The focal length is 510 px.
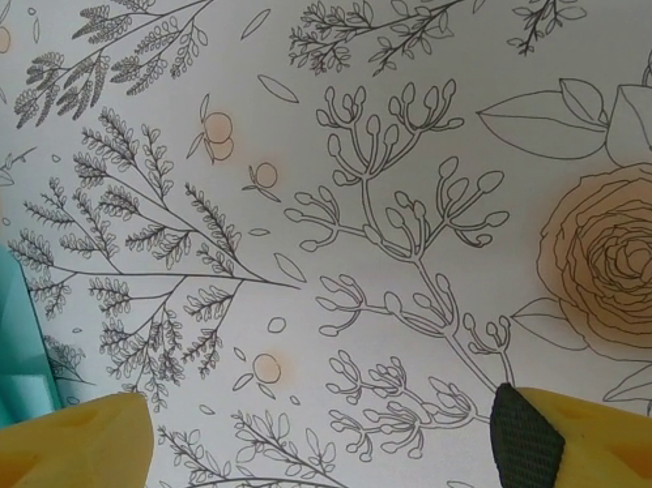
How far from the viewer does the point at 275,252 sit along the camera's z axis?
0.140 m

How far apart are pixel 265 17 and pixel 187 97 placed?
0.033m

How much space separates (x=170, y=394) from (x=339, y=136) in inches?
3.91

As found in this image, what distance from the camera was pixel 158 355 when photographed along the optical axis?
6.47 inches

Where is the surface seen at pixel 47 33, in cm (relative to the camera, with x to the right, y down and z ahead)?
(-9.3, -7.1, 16.5)

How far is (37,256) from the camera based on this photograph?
0.183 metres

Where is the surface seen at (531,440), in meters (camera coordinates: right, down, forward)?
(0.032, 0.031, 0.081)

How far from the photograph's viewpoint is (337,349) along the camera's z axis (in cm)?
13.7

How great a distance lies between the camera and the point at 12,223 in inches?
7.33

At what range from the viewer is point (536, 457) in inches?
3.14

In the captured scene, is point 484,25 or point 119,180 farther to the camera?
point 119,180

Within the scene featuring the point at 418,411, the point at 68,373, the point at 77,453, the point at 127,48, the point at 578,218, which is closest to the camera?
the point at 77,453

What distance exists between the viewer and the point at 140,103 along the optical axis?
0.152 meters

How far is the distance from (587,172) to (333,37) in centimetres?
6.6

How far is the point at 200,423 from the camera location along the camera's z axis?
0.528ft

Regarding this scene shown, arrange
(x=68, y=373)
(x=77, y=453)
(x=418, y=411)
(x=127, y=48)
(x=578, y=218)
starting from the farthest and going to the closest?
(x=68, y=373)
(x=127, y=48)
(x=418, y=411)
(x=578, y=218)
(x=77, y=453)

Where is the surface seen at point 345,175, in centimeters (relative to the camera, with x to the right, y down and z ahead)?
(0.5, -1.7, 12.8)

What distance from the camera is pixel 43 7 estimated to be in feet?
0.538

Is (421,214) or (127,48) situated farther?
(127,48)

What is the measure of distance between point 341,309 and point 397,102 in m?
0.054

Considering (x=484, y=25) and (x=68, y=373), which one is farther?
(x=68, y=373)

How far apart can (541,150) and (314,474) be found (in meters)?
0.105
